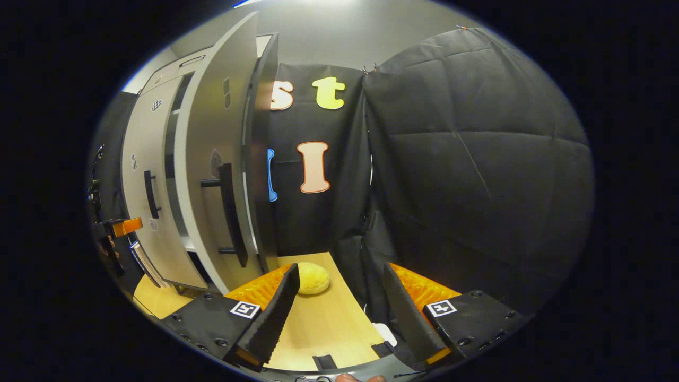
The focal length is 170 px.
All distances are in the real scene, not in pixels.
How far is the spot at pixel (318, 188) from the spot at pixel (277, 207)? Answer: 9.4 inches
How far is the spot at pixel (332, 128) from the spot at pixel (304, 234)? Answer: 26.4 inches
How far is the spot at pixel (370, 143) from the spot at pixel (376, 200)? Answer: 13.9 inches
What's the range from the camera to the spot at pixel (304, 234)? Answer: 35.7 inches
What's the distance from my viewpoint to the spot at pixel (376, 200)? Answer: 35.7 inches
